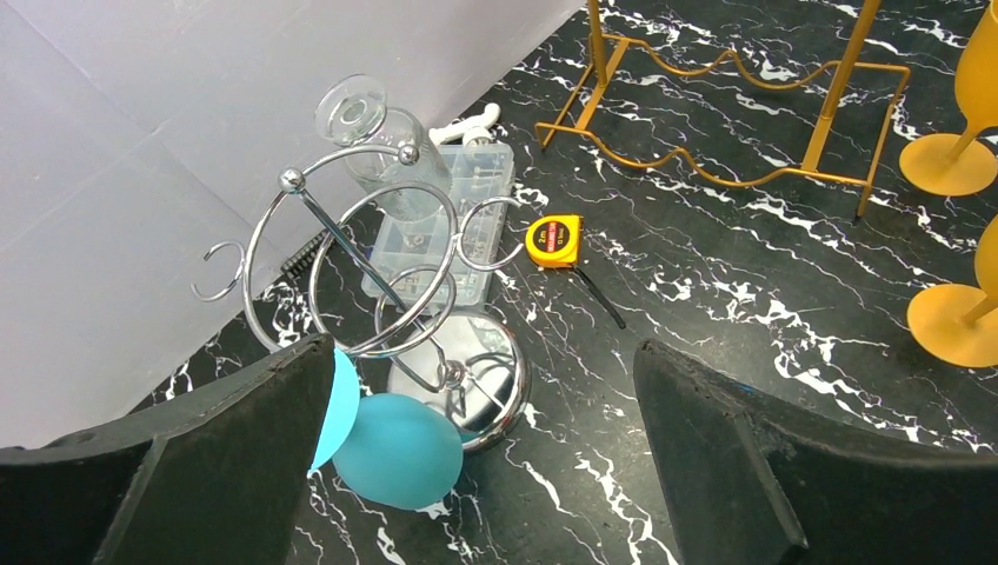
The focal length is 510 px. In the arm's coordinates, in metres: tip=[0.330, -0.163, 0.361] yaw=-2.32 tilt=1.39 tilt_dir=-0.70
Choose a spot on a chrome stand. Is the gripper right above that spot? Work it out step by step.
Chrome stand: pixel (459, 361)
Going straight down, the gripper lands at: (585, 495)
Error right in the picture ~ -0.111 m
Error up in the picture ~ 0.126 m
Picture right, in the arm's axes = (cos(yaw), sin(yaw)) = (cos(-2.32), sin(-2.32)) = (-0.681, -0.732)
Picture up, in the arm's axes = (-sin(yaw), cos(yaw)) = (0.732, -0.681)
Move = error right * picture right + error up * picture up = -0.111 * (-0.681, -0.732) + 0.126 * (0.732, -0.681) = (0.168, -0.005) m
New position = tip + move = (0.330, -0.163) + (0.168, -0.005) = (0.498, -0.168) m
Length of the move = sqrt(0.168**2 + (-0.005)**2) = 0.168 m
Lined up (within 0.02 m)? 0.168 >= 0.02, so no
